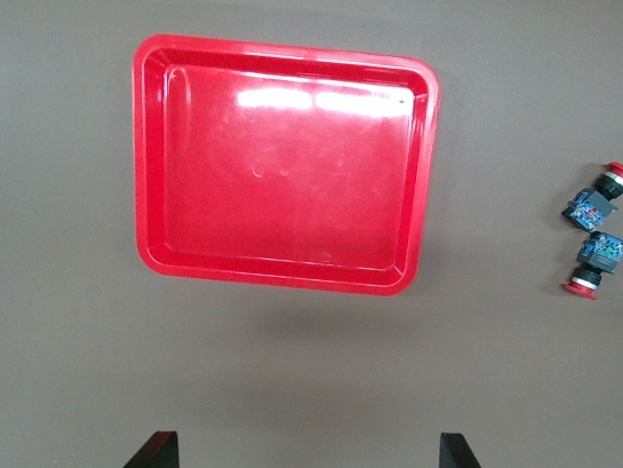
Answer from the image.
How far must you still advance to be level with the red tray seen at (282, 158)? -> 37.2 cm.
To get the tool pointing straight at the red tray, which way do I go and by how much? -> Translate 5.6 cm left and 16.7 cm up.
